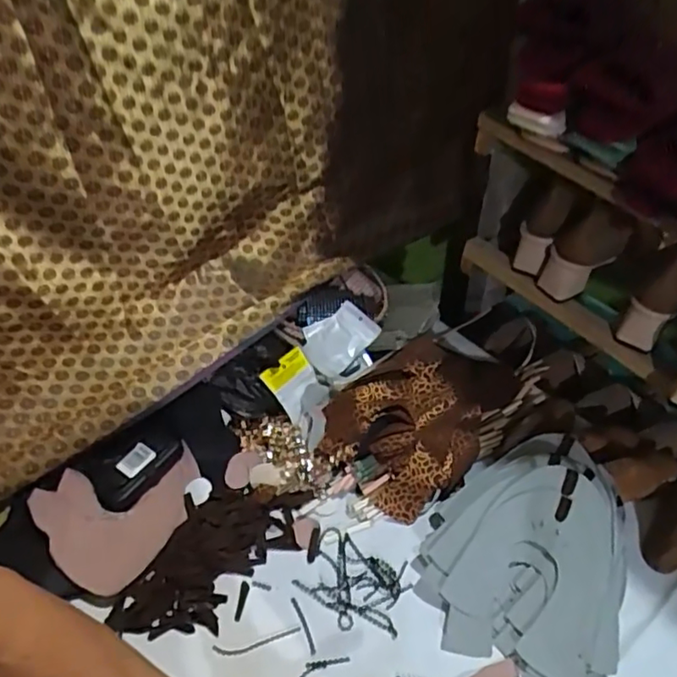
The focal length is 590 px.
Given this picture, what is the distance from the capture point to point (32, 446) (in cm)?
70.1

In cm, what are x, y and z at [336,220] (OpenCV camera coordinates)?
(-0.3, -18.9, 94.6)

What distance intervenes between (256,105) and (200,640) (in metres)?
0.606

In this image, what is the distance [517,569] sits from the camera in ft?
2.091

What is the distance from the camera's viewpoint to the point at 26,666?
0.325m

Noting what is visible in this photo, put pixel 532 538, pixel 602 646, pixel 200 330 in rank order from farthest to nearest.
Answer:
1. pixel 200 330
2. pixel 532 538
3. pixel 602 646

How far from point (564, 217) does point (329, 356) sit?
0.357 metres

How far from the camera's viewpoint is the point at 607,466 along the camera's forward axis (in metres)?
0.696

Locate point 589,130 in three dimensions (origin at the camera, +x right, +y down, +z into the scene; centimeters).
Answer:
(25.1, -20.7, 59.0)

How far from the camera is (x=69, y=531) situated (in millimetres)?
657

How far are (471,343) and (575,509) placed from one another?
33.6cm

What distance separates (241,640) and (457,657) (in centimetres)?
22.2

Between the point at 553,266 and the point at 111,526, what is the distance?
2.078ft

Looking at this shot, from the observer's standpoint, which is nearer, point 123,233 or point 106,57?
point 106,57

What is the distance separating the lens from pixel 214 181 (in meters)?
0.743

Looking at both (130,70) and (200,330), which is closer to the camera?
(130,70)

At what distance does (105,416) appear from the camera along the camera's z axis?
72.6cm

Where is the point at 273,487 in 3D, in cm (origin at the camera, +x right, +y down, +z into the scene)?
(-7.9, 18.2, 72.0)

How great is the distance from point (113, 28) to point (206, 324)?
0.395 m

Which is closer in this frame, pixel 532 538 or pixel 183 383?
pixel 532 538

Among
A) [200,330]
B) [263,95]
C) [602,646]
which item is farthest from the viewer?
[200,330]

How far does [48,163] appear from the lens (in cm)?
60.4

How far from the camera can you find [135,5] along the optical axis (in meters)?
0.570
